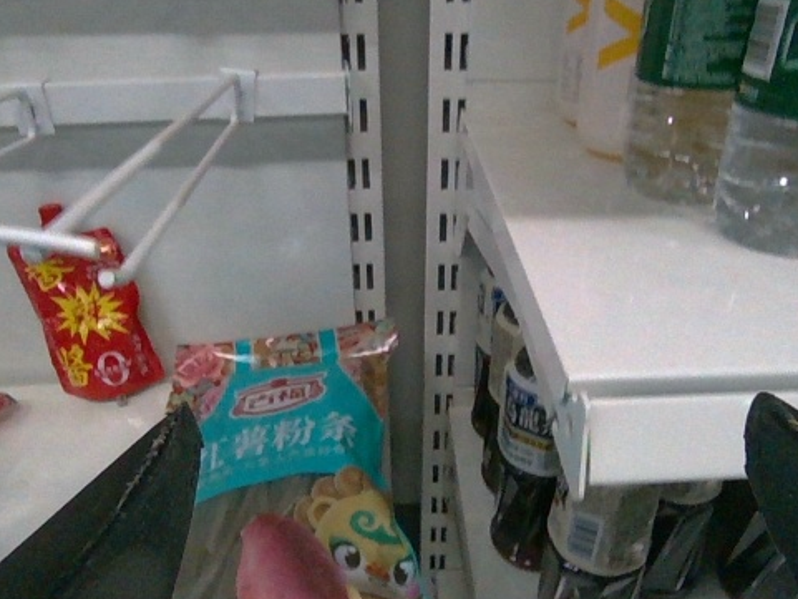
Q1. how much sideways and how much vertical for the gripper to target the teal snack bag at column 304, row 520
1: right: 7.2 cm and down: 27.1 cm
2: left: 7.2 cm and up: 27.1 cm
3: left: 7.2 cm and down: 27.1 cm
4: right: 7.2 cm and up: 27.1 cm
A1. 3

Q2. How far forward is the teal snack bag at column 304, row 520, measured from the fingertips along where the gripper points?
1: 43.9 cm
2: 21.5 cm
A2. 2

